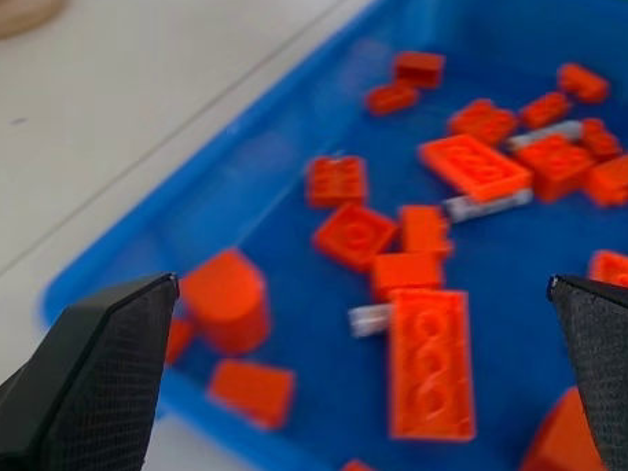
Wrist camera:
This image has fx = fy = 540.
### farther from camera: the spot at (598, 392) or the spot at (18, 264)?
spot at (18, 264)

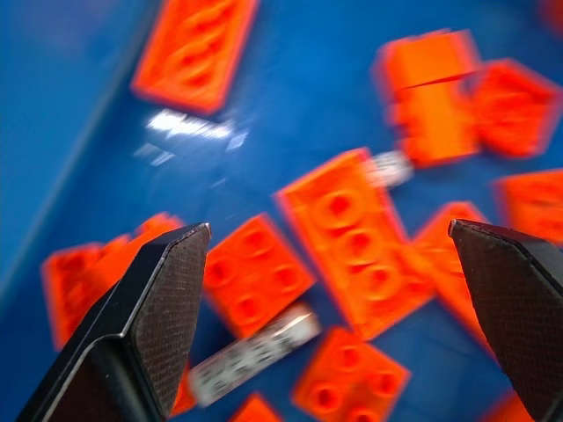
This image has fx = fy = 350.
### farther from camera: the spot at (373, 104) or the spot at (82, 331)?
spot at (373, 104)

